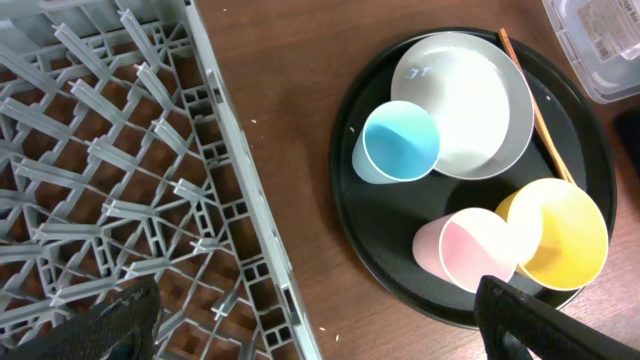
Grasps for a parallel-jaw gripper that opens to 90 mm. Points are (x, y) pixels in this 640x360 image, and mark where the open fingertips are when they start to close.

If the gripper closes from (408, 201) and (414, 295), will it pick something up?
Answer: No

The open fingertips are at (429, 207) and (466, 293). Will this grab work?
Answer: Yes

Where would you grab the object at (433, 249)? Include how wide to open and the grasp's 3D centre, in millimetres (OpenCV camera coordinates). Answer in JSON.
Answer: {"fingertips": [[454, 203], [459, 295]], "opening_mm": 90, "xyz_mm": [136, 68, 322]}

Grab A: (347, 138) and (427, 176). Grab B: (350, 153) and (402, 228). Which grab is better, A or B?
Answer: A

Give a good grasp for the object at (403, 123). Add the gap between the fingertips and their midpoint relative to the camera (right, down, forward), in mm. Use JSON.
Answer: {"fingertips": [[356, 125], [409, 188]], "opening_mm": 90, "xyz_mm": [68, -26, 356]}

